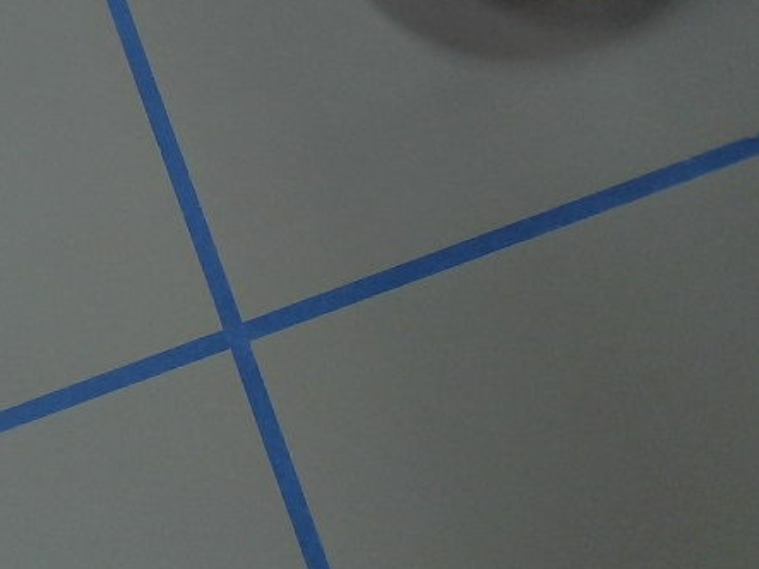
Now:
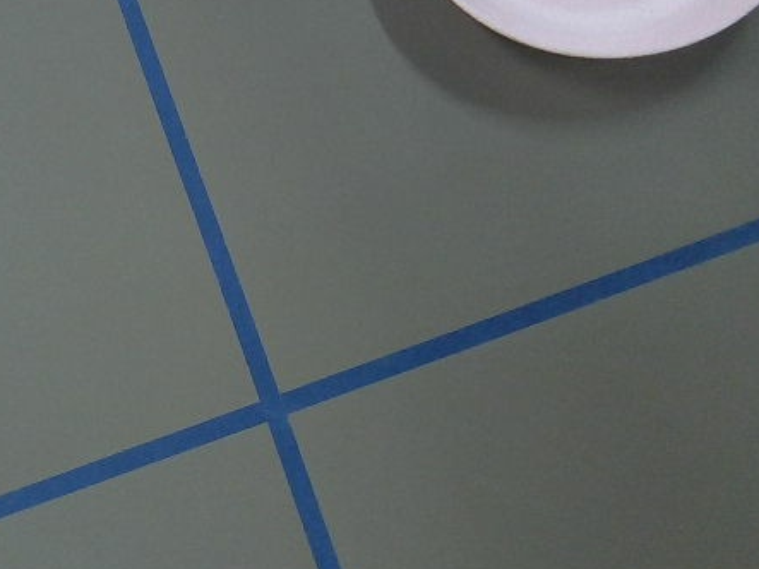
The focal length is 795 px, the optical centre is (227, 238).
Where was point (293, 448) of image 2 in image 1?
[255, 373]
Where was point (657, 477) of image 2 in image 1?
[598, 398]
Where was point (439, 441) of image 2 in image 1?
[393, 365]
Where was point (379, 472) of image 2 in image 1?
[336, 394]
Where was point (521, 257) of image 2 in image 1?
[475, 191]
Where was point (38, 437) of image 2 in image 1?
[12, 365]
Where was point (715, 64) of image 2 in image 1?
[668, 2]
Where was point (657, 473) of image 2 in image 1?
[598, 394]
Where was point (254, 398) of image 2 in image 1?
[218, 326]
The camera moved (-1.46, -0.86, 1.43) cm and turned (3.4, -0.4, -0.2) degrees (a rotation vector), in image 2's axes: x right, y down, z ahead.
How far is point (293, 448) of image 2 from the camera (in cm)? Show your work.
Same point in image 1: (255, 373)
Lens distortion: small
With the camera's turn undone = (255, 373) rotated by (-3.4, 0.4, 0.2) degrees = (260, 422)
Disparity in x = 260 - 293 = -33 px
Pixels from centre = 260 - 227 = 33 px
Depth = (focal length · move right - pixels from centre · move ahead) / disparity = (795 · (-1.46) - 33 · 1.43) / (-33) = (-1160.7 - 47.19) / (-33) = -1207.89 / (-33) = 36.6 cm
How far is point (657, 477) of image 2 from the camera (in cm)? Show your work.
Same point in image 1: (598, 398)
Lens distortion: small
With the camera's turn undone = (598, 398) rotated by (-3.4, 0.4, 0.2) degrees = (609, 450)
Disparity in x = 609 - 657 = -48 px
Pixels from centre = 609 - 227 = 382 px
Depth = (focal length · move right - pixels from centre · move ahead) / disparity = (795 · (-1.46) - 382 · 1.43) / (-48) = (-1160.7 - 546.26) / (-48) = -1706.96 / (-48) = 35.6 cm
